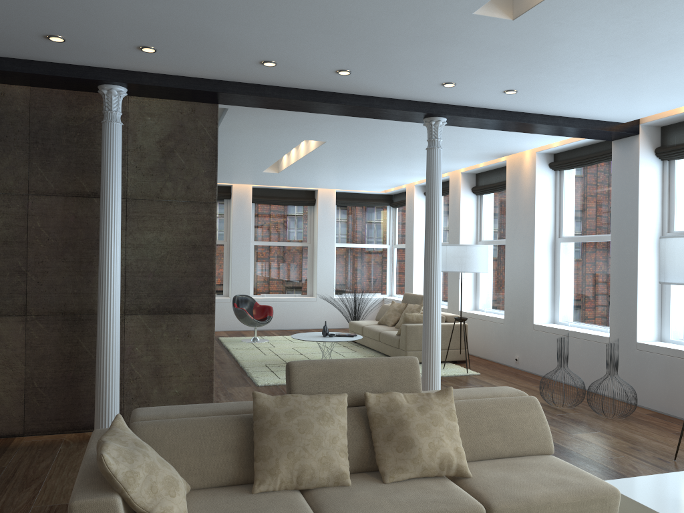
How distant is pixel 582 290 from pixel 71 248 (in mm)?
5984

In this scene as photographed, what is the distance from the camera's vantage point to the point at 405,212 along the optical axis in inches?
514

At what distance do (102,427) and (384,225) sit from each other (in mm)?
9479

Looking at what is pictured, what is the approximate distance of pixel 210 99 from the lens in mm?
5211

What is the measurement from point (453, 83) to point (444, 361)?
16.0ft

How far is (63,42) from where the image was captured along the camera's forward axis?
13.6ft

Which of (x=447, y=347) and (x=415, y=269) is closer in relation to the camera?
(x=447, y=347)

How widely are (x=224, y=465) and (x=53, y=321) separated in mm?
2810

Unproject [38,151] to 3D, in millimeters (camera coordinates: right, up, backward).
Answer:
(-2529, 876, -4934)

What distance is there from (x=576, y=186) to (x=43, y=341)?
21.2 ft

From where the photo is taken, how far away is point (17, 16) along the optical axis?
146 inches

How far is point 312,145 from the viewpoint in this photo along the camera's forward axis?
8147 mm

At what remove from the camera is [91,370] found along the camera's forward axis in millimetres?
5061

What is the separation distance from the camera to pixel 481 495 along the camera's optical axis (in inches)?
113

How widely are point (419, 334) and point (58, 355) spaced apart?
4968mm

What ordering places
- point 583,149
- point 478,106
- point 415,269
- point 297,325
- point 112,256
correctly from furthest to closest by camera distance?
point 297,325 → point 415,269 → point 583,149 → point 478,106 → point 112,256

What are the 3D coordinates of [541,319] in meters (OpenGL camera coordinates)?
(2.71, -0.86, -8.06)

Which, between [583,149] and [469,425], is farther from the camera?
[583,149]

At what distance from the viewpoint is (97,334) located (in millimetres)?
4829

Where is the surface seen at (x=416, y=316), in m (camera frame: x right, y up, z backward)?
(1.08, -0.88, -8.58)

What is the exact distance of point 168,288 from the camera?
5256mm

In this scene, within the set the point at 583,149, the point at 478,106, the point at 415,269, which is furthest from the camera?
the point at 415,269

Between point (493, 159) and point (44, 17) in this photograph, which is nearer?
point (44, 17)
